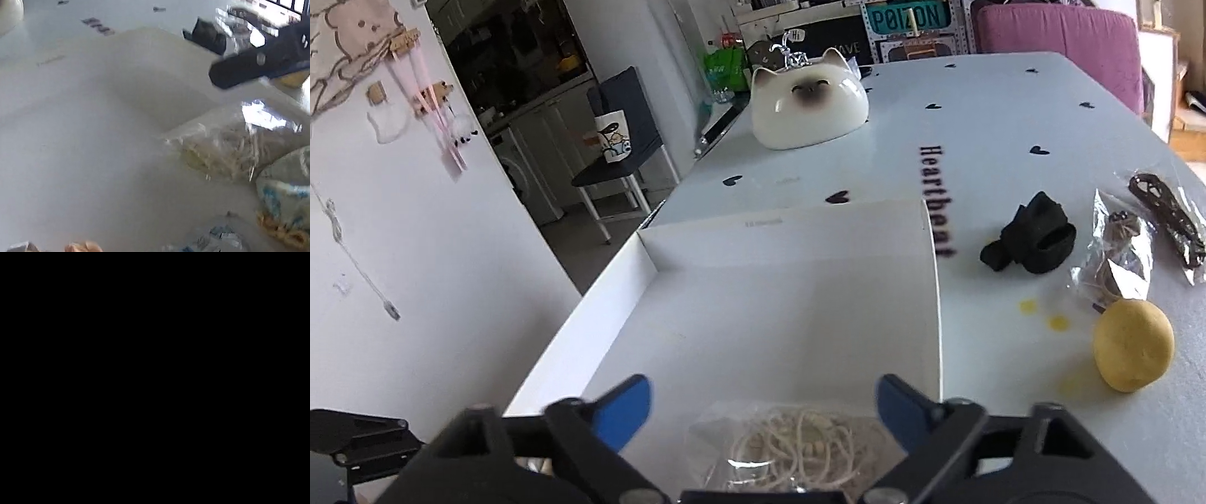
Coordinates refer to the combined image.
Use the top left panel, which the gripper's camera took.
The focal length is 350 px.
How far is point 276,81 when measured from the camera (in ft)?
1.41

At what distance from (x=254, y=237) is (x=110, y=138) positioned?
6.23 inches

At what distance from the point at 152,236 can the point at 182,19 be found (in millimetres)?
459

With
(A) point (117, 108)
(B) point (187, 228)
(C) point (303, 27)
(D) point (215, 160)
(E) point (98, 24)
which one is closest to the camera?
(C) point (303, 27)

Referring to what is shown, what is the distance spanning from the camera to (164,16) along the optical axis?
602mm

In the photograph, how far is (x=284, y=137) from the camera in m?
0.28

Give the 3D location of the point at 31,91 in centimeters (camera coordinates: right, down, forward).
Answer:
(-13.3, -4.2, 36.2)

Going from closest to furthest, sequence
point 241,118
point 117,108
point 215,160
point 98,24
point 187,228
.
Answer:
point 187,228 → point 215,160 → point 241,118 → point 117,108 → point 98,24

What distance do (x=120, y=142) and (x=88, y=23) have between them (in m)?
0.34

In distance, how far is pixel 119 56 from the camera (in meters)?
0.41

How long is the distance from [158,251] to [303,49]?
0.501 ft

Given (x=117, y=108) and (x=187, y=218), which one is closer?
(x=187, y=218)

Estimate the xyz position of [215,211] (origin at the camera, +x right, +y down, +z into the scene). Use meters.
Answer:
(0.046, 0.062, 0.252)

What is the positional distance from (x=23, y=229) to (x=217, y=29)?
38.4 centimetres

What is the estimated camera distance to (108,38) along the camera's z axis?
39.5 centimetres

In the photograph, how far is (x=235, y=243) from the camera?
21.7 cm

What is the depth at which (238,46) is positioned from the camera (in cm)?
49.2

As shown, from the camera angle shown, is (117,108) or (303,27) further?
(117,108)

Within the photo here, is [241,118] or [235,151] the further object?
[241,118]

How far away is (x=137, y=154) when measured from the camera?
0.30 m

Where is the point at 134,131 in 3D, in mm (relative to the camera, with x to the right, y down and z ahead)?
(-19, 5, 326)

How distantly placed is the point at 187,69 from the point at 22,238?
0.26 m

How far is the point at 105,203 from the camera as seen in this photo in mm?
255
